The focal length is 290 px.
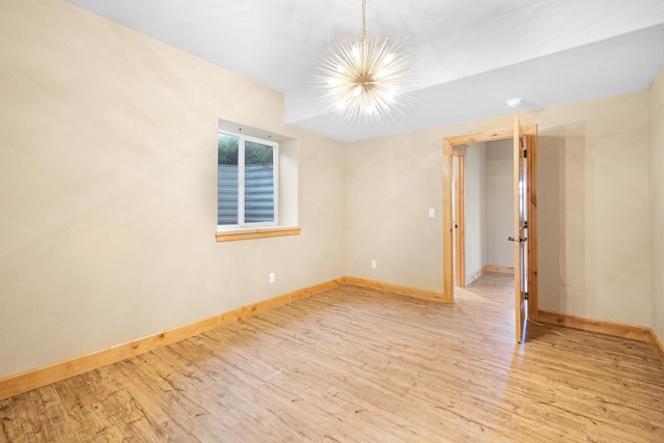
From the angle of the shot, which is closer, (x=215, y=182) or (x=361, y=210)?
(x=215, y=182)

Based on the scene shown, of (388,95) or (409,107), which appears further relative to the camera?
(409,107)

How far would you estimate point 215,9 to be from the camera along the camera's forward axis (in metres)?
2.13

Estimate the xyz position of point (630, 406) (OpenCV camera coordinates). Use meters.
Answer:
(1.75, 1.08, 1.72)

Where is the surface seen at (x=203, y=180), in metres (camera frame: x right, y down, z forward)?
(-1.25, -0.41, 2.87)

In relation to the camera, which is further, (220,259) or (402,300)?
(402,300)

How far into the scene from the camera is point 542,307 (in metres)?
3.10

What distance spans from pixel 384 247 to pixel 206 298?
2.49 metres

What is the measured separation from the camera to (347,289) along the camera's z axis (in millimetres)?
4344

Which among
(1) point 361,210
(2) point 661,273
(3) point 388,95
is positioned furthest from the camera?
(1) point 361,210

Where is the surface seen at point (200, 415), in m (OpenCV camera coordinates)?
(-0.74, 1.10, 1.66)

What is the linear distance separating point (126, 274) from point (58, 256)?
438mm

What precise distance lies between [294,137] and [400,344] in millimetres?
2729

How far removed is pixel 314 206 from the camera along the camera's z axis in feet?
13.6

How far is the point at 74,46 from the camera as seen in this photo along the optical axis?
6.83 ft

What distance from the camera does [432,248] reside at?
12.7 feet

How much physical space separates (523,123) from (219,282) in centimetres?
365

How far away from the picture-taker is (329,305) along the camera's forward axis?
364 centimetres

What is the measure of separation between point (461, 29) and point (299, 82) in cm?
168

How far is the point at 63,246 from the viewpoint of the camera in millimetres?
2035

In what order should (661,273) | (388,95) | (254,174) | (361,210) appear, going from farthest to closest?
(361,210) → (254,174) → (661,273) → (388,95)

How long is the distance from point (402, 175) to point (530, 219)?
1.63 meters

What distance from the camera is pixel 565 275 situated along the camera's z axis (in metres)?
2.99
